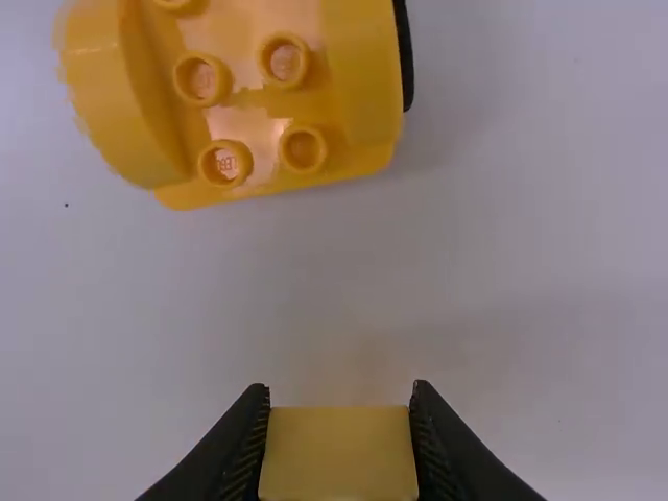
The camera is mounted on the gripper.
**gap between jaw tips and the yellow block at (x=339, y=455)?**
1.4 centimetres.

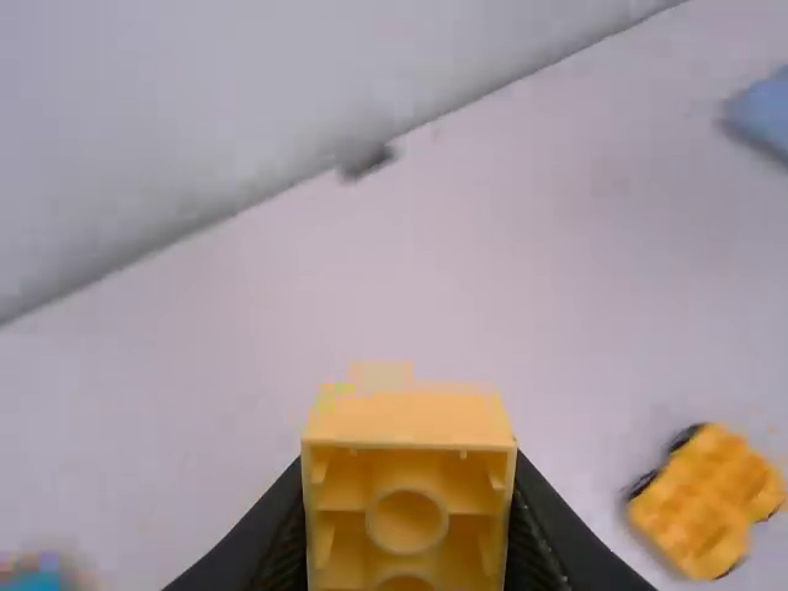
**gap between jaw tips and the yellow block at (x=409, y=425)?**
2.7 centimetres.

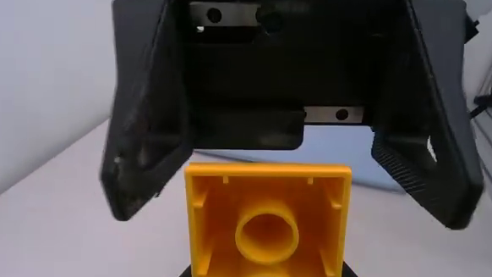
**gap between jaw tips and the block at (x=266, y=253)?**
3.0 centimetres.

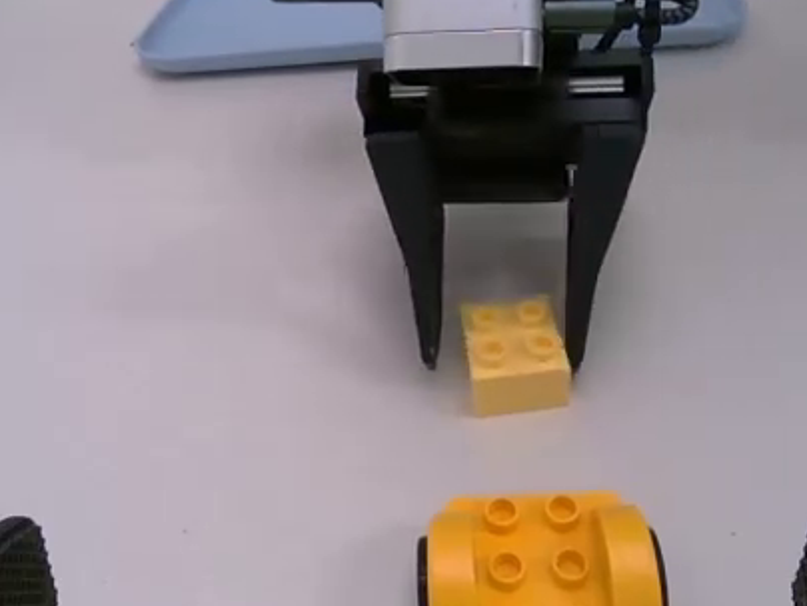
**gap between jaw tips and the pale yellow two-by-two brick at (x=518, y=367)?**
16.3 centimetres.

